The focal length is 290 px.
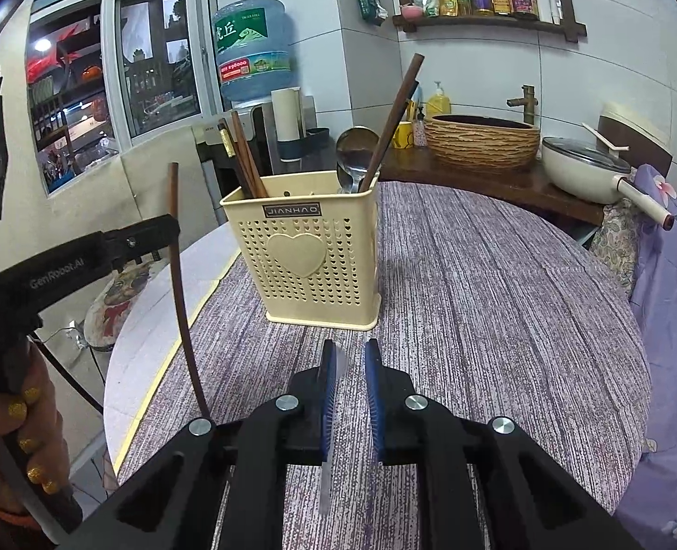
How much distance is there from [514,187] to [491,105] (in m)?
0.519

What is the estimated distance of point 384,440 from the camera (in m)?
0.064

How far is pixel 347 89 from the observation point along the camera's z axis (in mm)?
785

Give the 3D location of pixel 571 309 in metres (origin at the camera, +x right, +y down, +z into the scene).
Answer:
(0.289, 0.043, 0.266)

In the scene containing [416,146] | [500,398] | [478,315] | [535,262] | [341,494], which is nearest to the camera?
[341,494]

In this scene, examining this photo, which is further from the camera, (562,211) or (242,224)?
(562,211)

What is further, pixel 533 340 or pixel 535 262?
pixel 535 262

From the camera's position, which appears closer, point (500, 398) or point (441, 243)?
point (500, 398)

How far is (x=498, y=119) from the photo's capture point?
78.7 cm

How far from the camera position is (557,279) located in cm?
31.3

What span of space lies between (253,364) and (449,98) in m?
1.161

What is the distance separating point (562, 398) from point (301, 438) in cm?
25.7

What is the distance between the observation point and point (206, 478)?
2.00 inches

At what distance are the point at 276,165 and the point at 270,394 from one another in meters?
0.772

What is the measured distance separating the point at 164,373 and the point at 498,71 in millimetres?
1276

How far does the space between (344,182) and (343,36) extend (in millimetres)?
789

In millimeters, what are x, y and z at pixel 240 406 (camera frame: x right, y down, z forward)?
(-94, 124, 239)

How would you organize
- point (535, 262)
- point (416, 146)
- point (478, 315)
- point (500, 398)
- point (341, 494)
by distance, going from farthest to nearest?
point (416, 146)
point (535, 262)
point (478, 315)
point (500, 398)
point (341, 494)

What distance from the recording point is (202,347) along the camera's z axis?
1.006ft

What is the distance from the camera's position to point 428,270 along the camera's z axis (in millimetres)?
368

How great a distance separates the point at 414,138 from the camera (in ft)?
3.273

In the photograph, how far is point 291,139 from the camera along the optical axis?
777mm

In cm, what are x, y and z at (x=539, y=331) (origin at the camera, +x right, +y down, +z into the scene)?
(22.1, 6.3, 25.2)
